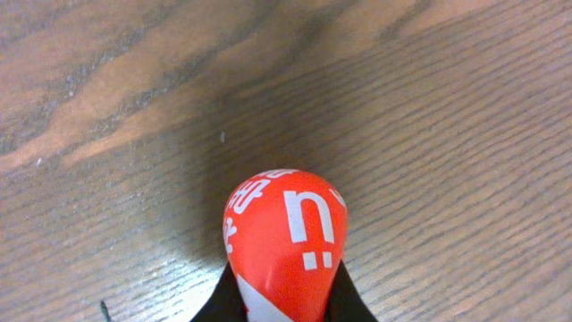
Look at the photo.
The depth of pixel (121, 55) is 12.0 cm.
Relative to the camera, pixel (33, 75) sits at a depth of 11.8 cm.
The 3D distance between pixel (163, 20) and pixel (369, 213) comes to 12.0 cm.
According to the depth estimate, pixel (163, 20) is 12.1 cm from the camera.
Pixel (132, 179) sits 12.0 cm from the camera.
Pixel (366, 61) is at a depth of 12.6 cm.
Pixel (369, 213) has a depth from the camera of 12.6 cm.
